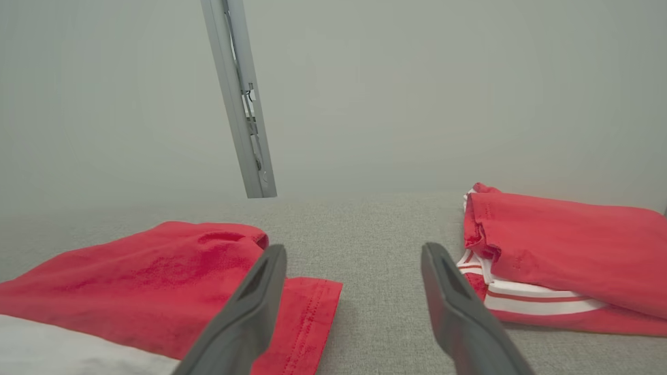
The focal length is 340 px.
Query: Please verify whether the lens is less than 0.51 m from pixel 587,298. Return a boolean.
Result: True
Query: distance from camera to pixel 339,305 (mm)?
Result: About 261 mm.
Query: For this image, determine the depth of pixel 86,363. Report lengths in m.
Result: About 0.184 m.
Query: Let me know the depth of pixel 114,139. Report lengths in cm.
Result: About 78.7 cm.
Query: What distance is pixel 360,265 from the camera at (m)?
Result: About 0.311 m.
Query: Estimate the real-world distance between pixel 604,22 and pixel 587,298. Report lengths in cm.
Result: About 63.7 cm.
